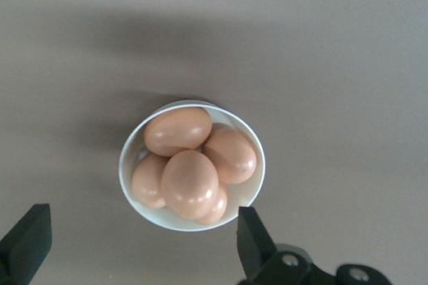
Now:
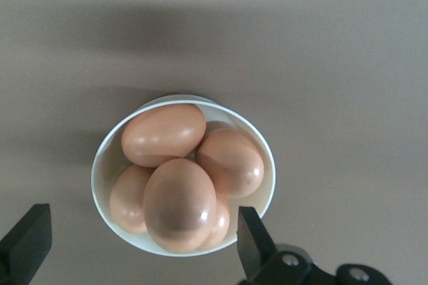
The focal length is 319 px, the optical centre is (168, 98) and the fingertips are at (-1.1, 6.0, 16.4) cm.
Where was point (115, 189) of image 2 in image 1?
[137, 173]
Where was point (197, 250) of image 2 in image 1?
[201, 226]
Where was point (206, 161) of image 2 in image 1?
[211, 152]
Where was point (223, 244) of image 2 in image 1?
[222, 221]
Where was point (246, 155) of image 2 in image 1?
[243, 150]
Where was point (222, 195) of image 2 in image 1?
[222, 180]
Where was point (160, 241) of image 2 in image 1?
[172, 216]
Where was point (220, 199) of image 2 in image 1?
[221, 185]
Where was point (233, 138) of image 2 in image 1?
[233, 136]
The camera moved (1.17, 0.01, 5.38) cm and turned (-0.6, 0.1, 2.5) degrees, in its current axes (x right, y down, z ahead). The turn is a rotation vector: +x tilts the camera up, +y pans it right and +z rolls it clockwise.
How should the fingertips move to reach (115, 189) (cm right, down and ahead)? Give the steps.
Same point in image 1: (137, 173)
Lens distortion: small
Corrected for the turn = (137, 173) rotated by (0.6, -0.1, -2.5) degrees = (140, 171)
Parallax in x = 140 - 115 = 25 px
Pixels from centre = 140 - 168 = -28 px
Depth = (focal length * move right - pixels from centre * move ahead) / parallax = (319 * 1.17 - (-28) * 5.38) / 25 = (373.23 - (-150.64)) / 25 = 523.87 / 25 = 21.0 cm
Right of the camera = (x - centre x) * depth / focal length = (115 - 168) * 21.0 / 319 = -3.5 cm
Down from the camera = (y - centre y) * depth / focal length = (189 - 98) * 21.0 / 319 = 6.0 cm
From the fingertips = (right, down, depth) - fingertips = (-3.5, 6.0, 21.0) - (-1.1, 6.0, 16.4) = (-2.4, 0.0, 4.6) cm
Would closing now pinch that exact spot? no
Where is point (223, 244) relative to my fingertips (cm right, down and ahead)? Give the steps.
Same point in image 1: (222, 221)
Lens distortion: small
Corrected for the turn = (222, 221) rotated by (0.6, -0.1, -2.5) degrees = (226, 215)
Parallax in y = 215 - 244 = -29 px
Pixels from centre = 215 - 98 = 117 px
Depth = (focal length * move down - pixels from centre * move ahead) / parallax = (319 * 0.01 - 117 * 5.38) / (-29) = (3.19 - 629.46) / (-29) = -626.27 / (-29) = 21.6 cm
Right of the camera = (x - centre x) * depth / focal length = (223 - 168) * 21.6 / 319 = 3.7 cm
Down from the camera = (y - centre y) * depth / focal length = (244 - 98) * 21.6 / 319 = 9.9 cm
From the fingertips = (right, down, depth) - fingertips = (3.7, 9.9, 21.6) - (-1.1, 6.0, 16.4) = (4.8, 3.9, 5.2) cm
Would closing now pinch that exact spot? no
